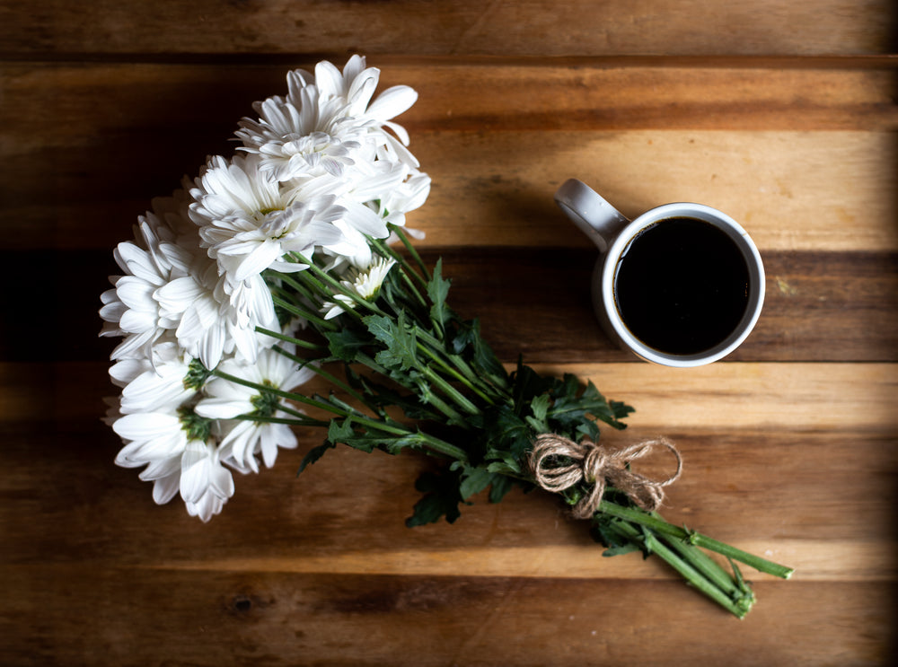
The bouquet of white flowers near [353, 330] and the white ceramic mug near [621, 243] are 151 millimetres apart.
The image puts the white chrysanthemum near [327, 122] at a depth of 369 millimetres.
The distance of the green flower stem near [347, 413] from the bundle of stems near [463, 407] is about 71 millimetres.
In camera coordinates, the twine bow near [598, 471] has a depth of 418 millimetres.
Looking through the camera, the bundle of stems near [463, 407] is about 424 millimetres away.
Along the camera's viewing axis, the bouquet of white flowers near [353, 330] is 415 millimetres out.
